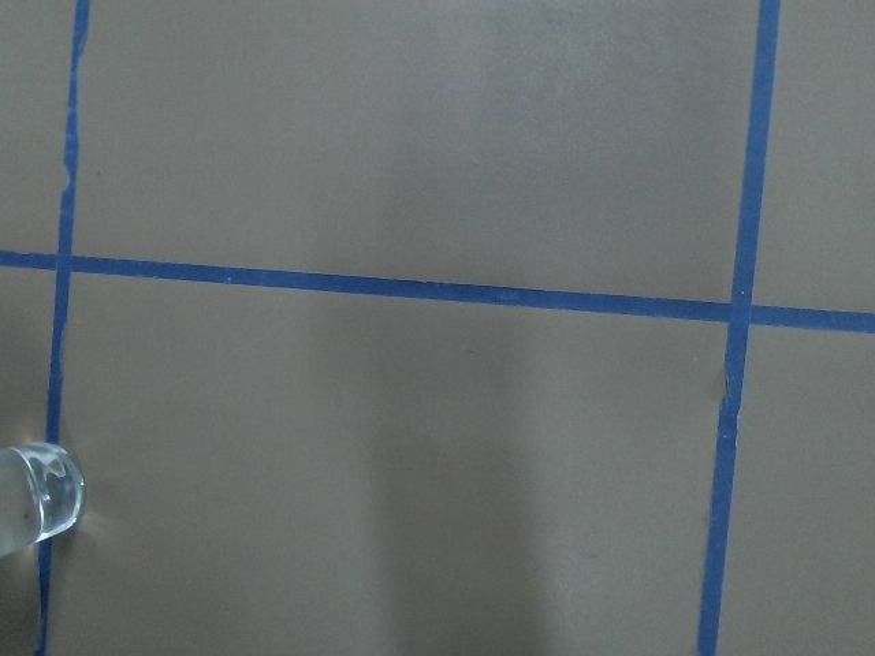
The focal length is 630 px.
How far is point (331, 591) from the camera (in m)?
0.371
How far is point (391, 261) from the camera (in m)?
0.362
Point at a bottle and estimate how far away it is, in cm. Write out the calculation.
Pixel: (41, 479)
Edges: (42, 443), (42, 539)
Span in pixels = 539 - 443 = 96 px
Physical span: about 5.7 cm
Distance = focal length * physical span / span in pixels = 630 * 5.7 / 96 = 37.4 cm
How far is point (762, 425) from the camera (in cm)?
33.0
